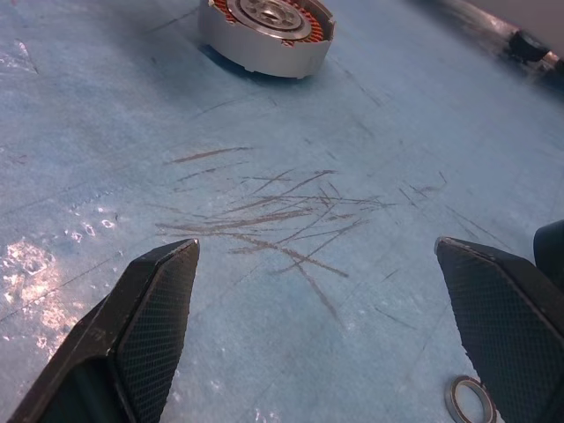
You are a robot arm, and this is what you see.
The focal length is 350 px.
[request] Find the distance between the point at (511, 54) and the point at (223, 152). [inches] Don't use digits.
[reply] Twenty inches
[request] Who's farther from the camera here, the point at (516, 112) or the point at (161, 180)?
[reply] The point at (516, 112)
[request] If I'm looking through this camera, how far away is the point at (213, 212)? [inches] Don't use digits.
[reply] Six inches
